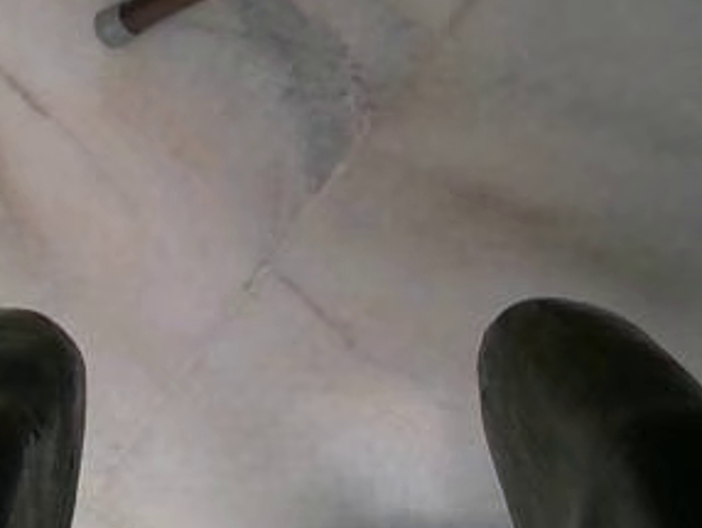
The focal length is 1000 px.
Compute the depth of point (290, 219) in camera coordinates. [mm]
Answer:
655 millimeters
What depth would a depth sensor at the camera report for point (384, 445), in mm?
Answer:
638 millimeters
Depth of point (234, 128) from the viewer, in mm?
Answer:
660 millimeters
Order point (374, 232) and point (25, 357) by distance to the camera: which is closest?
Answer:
point (25, 357)
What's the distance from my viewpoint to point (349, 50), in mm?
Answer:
674 millimeters
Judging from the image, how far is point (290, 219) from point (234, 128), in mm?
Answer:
71 millimeters
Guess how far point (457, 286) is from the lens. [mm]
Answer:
659 millimeters
